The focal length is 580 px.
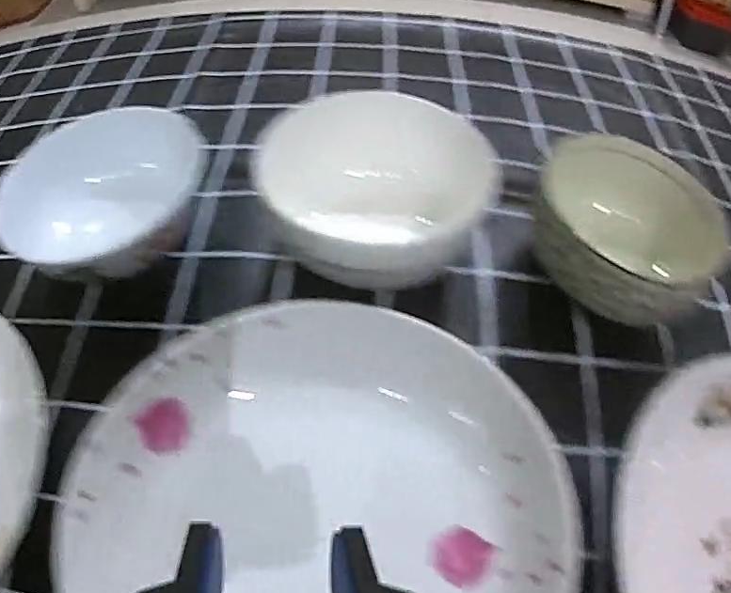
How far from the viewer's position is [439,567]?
0.205 metres

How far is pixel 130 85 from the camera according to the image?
0.421 meters

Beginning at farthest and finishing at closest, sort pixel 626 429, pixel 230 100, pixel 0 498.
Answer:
pixel 230 100, pixel 626 429, pixel 0 498

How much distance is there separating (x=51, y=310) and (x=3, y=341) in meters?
0.050

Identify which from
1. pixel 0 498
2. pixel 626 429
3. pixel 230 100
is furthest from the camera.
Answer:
pixel 230 100

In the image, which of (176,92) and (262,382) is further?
(176,92)

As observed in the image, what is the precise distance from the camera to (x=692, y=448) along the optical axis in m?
0.236

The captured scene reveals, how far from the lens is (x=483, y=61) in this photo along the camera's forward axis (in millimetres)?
445

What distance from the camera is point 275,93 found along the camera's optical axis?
40.6 cm

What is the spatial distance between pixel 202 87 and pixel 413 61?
6.51 inches

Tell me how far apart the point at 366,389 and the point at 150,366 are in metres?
0.091

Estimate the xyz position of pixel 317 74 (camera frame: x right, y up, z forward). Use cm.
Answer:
(-3.2, 17.2, 42.3)

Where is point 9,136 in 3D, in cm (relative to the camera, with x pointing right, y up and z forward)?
(-27.6, 14.1, 38.9)

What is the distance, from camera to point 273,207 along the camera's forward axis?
9.74 inches

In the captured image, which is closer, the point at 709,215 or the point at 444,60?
the point at 709,215

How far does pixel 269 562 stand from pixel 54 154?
0.252 m

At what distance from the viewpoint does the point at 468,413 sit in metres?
0.228

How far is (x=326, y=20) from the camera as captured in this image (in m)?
0.481

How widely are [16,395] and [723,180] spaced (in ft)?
1.584

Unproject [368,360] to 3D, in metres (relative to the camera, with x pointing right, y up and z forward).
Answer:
(0.001, -0.027, 0.243)

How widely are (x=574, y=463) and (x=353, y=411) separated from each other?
0.343 feet

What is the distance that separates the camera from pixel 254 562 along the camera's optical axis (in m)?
0.205

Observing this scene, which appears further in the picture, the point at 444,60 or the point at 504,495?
the point at 444,60
